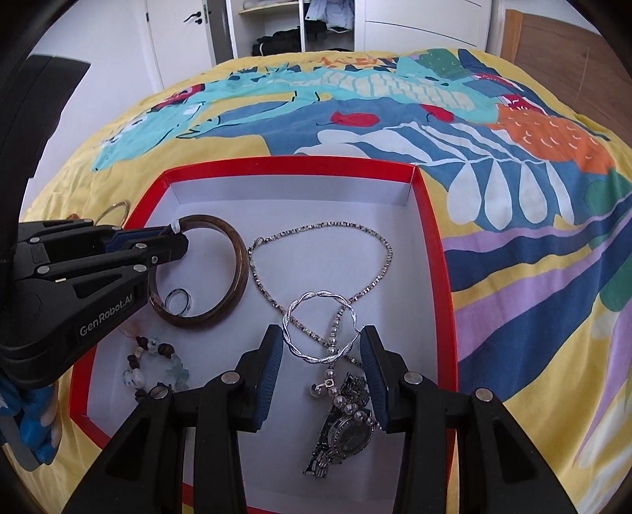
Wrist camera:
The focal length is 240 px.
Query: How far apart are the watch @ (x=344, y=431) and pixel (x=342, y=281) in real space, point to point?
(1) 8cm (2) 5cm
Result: (1) 8cm
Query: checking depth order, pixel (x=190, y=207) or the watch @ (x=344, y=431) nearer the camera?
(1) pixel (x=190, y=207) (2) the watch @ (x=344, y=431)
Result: (2) the watch @ (x=344, y=431)
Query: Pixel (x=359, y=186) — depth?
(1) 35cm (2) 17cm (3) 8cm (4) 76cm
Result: (2) 17cm
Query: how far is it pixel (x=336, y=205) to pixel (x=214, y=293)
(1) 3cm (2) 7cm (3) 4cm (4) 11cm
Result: (4) 11cm
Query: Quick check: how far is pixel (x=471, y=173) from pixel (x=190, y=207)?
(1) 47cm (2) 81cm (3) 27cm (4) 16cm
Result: (3) 27cm
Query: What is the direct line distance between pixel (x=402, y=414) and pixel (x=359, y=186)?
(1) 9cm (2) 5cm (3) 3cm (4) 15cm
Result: (4) 15cm
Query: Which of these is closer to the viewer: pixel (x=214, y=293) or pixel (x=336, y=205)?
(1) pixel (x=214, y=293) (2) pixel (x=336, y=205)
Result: (1) pixel (x=214, y=293)
